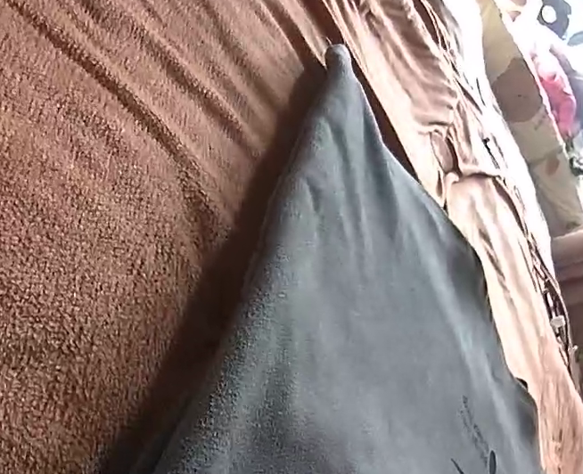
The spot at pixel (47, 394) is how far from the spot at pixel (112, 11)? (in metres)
0.142 metres
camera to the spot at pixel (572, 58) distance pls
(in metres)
1.761 metres
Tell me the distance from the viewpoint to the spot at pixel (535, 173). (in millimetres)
1768 millimetres
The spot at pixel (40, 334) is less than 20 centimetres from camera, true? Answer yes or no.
yes
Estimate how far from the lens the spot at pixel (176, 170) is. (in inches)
6.9 inches
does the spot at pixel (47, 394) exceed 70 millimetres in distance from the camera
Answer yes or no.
yes
